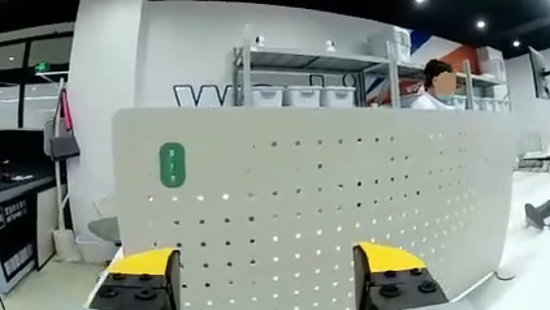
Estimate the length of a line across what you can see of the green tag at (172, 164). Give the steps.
True size ~ 4.6 cm
Edges: (172, 142), (172, 188)
Size in pixels = 188 - 142 = 46 px
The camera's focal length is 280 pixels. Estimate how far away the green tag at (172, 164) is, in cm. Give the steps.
Depth = focal length * true size / size in pixels = 280 * 4.6 / 46 = 28.0 cm
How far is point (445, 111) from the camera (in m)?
0.347
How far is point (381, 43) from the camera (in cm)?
277.0
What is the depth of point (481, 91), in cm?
358.5
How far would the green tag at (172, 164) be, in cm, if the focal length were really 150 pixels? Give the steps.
Depth = focal length * true size / size in pixels = 150 * 4.6 / 46 = 15.0 cm
